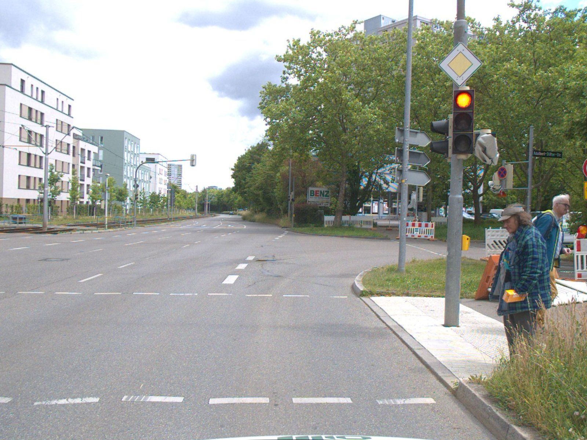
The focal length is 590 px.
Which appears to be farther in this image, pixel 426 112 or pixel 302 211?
pixel 302 211

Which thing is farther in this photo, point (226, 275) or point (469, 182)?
point (469, 182)

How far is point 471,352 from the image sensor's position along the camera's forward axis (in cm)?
647

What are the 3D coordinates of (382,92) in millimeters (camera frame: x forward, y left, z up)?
(43162, -6536, 8832)

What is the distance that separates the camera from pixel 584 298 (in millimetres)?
4584

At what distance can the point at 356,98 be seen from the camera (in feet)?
150

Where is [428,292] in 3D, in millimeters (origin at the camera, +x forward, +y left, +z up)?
(11286, -2578, -1314)

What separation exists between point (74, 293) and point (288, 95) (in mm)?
36605

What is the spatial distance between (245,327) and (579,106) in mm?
15712

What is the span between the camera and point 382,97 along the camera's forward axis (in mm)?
44614

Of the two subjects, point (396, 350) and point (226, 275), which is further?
point (226, 275)

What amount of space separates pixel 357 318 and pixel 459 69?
12.1 ft

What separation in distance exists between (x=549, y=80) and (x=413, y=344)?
27395 mm

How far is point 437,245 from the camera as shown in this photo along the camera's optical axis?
30351mm

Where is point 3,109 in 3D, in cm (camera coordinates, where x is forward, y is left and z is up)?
(6997, 3430, 1243)

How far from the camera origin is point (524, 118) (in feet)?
116

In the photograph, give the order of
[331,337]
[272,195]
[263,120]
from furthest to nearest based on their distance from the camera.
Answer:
[272,195], [263,120], [331,337]

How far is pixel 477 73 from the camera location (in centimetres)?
787

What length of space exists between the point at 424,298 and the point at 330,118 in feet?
106

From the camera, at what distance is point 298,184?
2380 inches

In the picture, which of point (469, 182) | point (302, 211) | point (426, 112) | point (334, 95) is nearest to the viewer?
point (334, 95)

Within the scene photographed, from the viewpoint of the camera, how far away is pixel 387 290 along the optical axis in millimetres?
11086

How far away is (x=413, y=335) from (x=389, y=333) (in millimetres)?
373
